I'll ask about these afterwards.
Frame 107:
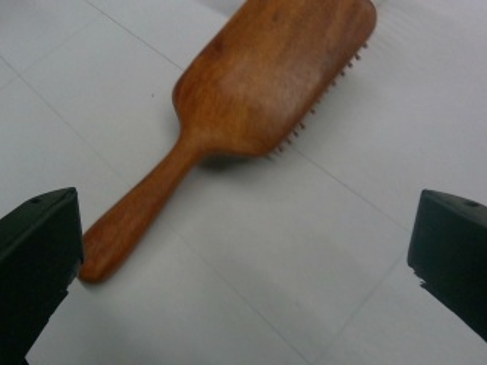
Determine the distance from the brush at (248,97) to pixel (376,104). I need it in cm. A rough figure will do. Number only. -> 10
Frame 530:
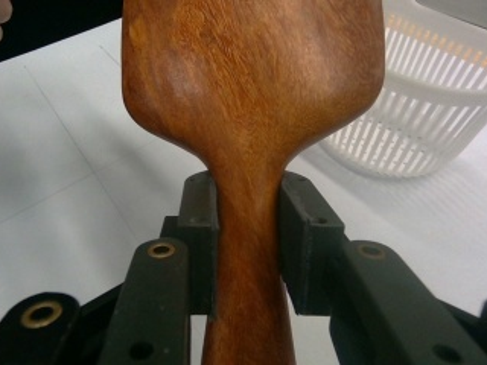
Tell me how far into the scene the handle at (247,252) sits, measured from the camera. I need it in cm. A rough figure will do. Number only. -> 8
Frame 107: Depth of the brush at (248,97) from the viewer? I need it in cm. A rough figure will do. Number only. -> 19
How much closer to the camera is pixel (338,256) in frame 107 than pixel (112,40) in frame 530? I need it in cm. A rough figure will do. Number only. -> 23
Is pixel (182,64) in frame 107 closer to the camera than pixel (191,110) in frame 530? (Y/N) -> N
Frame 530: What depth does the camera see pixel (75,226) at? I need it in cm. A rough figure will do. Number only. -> 26
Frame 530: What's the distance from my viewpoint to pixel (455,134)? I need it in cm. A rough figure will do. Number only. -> 24
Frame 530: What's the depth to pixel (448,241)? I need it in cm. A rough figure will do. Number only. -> 25
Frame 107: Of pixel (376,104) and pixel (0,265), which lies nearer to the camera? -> pixel (0,265)
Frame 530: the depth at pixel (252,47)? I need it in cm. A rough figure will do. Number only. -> 8
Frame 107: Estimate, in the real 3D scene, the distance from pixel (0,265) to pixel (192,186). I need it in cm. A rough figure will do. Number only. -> 16
